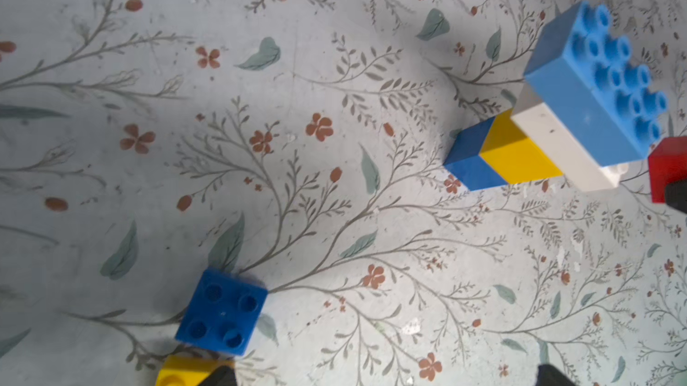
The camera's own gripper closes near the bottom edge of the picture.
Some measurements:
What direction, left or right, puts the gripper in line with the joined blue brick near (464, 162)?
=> right
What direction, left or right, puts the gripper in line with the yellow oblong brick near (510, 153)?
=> right
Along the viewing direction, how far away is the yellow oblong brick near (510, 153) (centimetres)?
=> 17.6
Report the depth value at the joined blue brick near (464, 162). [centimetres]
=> 21.1
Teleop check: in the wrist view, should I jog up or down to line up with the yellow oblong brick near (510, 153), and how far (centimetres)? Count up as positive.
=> 3.4
